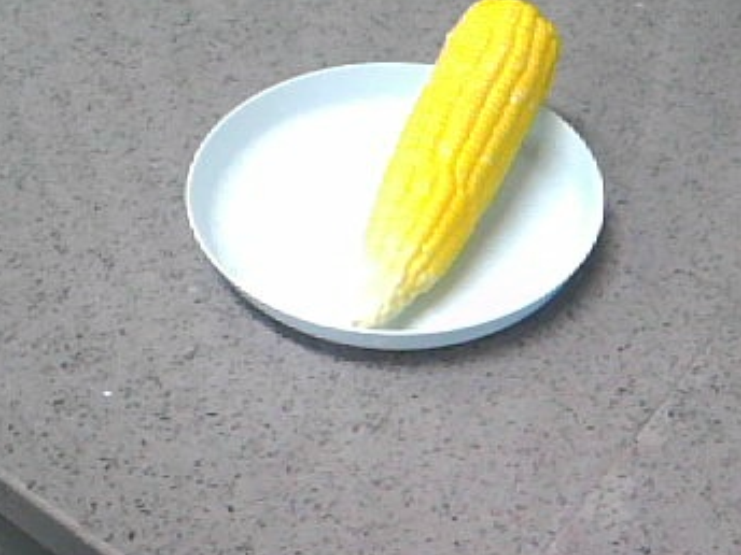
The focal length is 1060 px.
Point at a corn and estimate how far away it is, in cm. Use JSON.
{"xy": [472, 117], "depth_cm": 44.9}
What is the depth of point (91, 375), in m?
0.418
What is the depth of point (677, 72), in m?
0.572
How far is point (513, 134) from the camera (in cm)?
46.2
